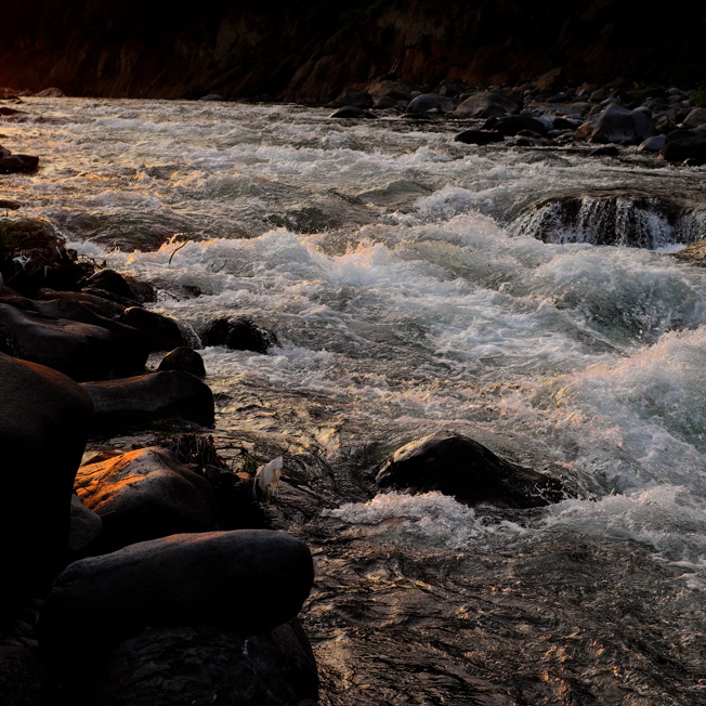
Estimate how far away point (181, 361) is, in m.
6.691
